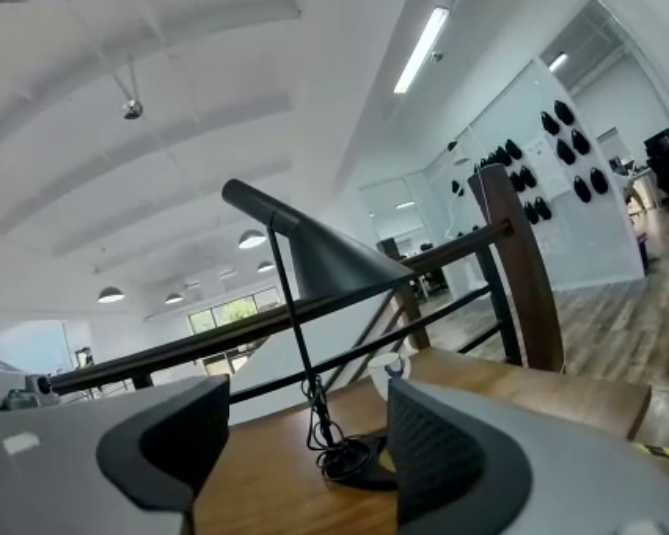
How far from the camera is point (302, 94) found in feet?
8.553

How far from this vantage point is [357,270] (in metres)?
0.287

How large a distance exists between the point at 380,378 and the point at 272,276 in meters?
6.134

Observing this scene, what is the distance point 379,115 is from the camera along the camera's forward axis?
182.2 cm

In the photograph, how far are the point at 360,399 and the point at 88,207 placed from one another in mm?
4724

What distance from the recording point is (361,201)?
3565 millimetres

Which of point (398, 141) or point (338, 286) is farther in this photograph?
point (398, 141)

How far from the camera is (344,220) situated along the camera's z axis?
3.549 meters

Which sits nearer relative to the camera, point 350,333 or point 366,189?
point 350,333

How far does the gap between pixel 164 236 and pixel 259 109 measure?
138.79 inches

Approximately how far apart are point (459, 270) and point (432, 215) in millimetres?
953

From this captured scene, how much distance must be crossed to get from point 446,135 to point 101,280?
24.591ft

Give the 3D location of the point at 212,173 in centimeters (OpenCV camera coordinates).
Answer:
(-208.1, -165.1, 362.1)

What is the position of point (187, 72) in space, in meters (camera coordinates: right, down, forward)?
(-1.505, -2.107, 1.806)

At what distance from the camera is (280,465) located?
38.4cm

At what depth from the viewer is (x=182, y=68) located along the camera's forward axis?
5.632ft

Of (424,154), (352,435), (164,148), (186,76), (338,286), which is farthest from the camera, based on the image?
(424,154)

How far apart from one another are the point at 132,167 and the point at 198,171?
1.079 meters

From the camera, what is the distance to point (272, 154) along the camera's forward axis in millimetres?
3899

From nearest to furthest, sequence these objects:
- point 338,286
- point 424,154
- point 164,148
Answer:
point 338,286, point 164,148, point 424,154

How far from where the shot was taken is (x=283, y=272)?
1.206ft

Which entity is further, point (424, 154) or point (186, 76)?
point (424, 154)

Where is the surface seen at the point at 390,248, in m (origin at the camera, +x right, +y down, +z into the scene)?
(0.551, -0.185, 2.335)
